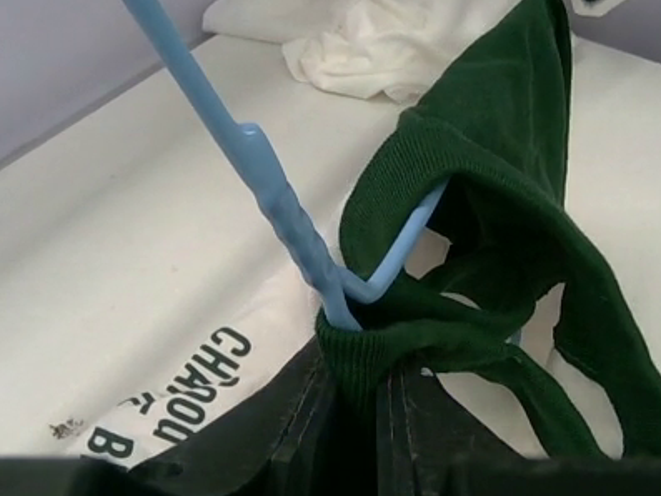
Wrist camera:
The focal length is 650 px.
**Estimate depth: point x=472, y=440.
(a) 8.3 cm (b) 3.9 cm**
a

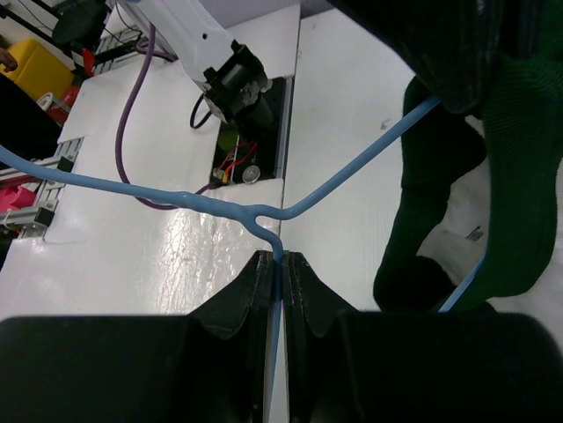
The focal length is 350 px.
**Estimate depth: point x=57, y=259.
(a) 89.3 cm (b) 43.2 cm (c) 128.6 cm (d) 62.1 cm**
d

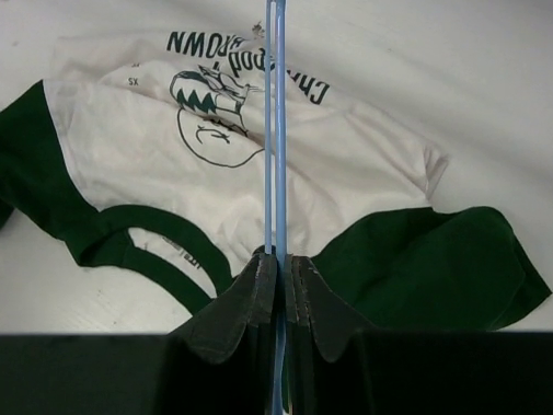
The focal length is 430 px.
**Estimate depth: point x=7, y=345.
(a) 6.5 cm (b) 3.3 cm**
b

